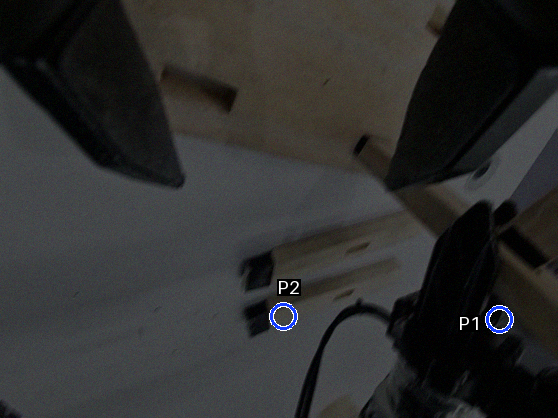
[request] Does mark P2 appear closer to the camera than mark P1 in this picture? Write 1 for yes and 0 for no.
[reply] 0
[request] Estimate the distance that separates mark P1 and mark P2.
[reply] 8.5 inches
